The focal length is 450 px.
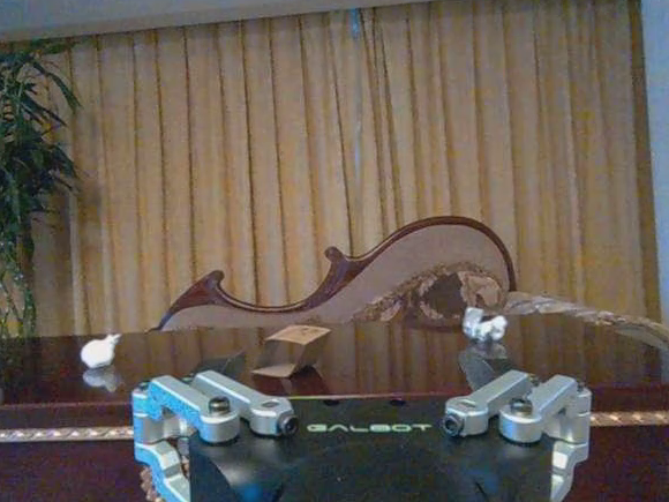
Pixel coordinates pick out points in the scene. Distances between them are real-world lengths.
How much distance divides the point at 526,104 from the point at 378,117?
0.840 metres

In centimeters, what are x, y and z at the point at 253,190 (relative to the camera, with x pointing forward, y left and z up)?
(265.1, 47.6, 35.2)

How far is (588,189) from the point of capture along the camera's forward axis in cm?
254.7

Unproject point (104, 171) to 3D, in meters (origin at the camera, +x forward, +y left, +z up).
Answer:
(2.705, 1.387, 0.481)

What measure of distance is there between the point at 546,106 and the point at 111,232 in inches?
104.27

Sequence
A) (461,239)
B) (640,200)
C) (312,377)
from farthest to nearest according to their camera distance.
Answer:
(640,200) → (461,239) → (312,377)

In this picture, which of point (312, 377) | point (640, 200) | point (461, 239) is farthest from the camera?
point (640, 200)

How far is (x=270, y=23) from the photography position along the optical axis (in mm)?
2649

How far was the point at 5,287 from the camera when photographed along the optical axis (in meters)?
2.101

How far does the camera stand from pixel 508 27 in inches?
101.54

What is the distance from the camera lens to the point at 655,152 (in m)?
2.119

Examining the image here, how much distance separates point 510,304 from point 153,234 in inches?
79.57

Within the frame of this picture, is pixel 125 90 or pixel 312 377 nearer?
pixel 312 377

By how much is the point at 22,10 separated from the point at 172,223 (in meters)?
1.305

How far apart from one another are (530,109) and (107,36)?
2535 mm

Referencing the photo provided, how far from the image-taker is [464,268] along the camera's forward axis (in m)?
1.807

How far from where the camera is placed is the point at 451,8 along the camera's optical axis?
2604mm

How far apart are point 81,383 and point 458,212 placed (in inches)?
90.59

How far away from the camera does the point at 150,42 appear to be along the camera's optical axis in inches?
105.98

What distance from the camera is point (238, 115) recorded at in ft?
8.710

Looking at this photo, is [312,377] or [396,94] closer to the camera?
[312,377]

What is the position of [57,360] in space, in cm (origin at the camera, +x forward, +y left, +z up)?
(70.2, 43.8, -17.3)
